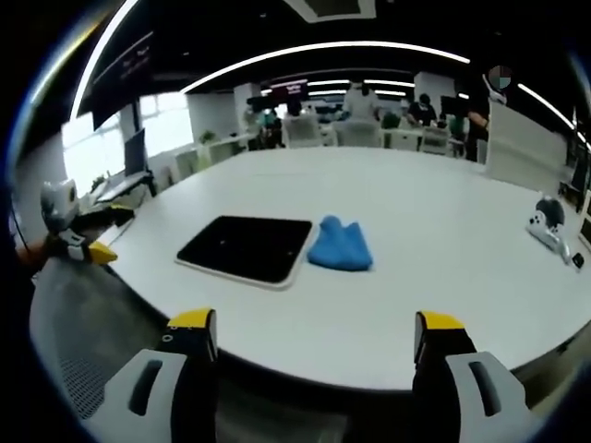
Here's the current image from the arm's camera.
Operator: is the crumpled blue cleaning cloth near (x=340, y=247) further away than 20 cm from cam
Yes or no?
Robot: Yes
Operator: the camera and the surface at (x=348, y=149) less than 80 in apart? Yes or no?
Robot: Yes
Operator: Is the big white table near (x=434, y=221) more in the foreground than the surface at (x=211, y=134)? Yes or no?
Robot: Yes
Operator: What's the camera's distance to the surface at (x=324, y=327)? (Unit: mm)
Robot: 186 mm
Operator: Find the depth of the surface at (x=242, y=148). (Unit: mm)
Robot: 4285 mm
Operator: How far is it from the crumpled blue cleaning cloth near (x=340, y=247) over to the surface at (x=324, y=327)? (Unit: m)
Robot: 0.120 m
